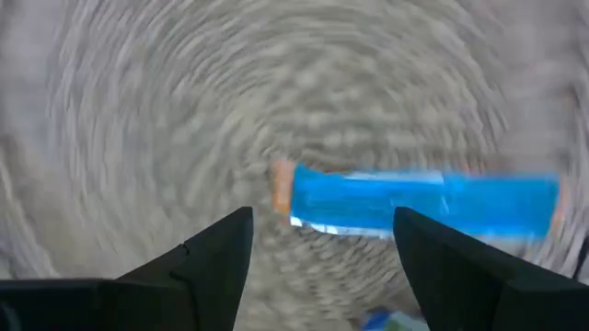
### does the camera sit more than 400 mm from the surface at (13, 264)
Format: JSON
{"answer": false}

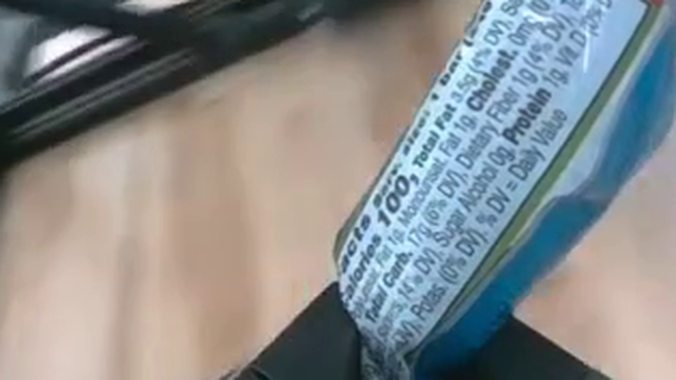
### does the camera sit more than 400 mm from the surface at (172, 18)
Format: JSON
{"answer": true}

